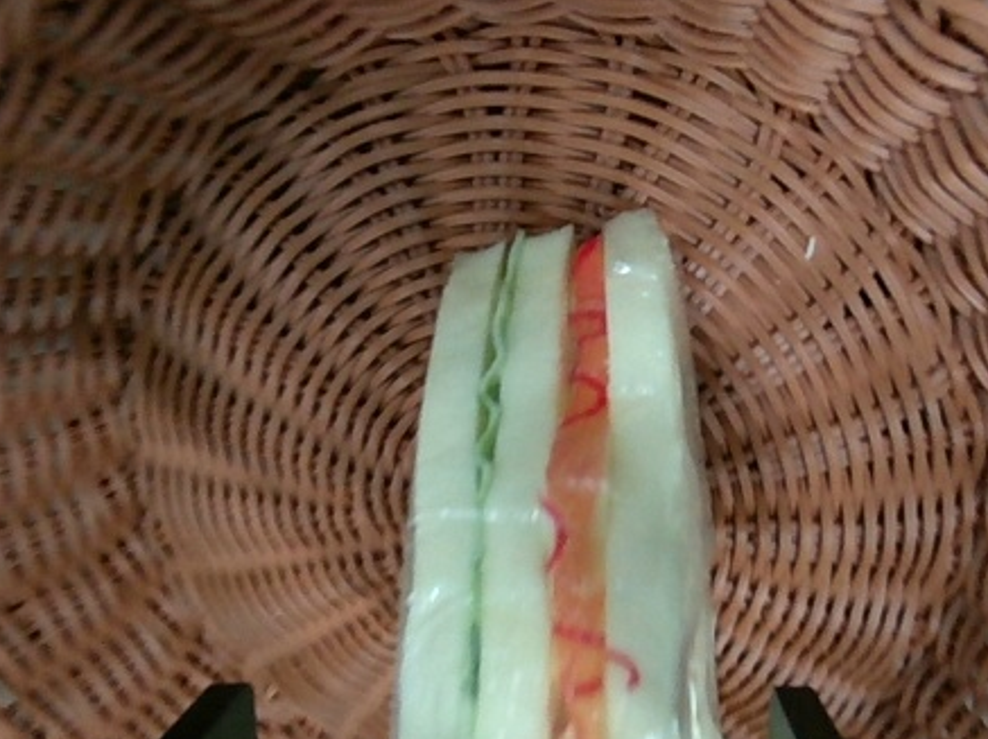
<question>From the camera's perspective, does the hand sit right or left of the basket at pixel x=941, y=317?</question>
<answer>left</answer>
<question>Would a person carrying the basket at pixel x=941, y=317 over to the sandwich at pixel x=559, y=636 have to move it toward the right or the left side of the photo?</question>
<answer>left</answer>
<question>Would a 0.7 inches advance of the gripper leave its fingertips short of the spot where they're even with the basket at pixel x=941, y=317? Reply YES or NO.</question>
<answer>YES</answer>
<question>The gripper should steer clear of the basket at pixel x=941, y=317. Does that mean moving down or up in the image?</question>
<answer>down</answer>
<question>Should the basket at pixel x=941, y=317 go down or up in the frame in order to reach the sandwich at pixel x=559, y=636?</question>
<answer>down</answer>
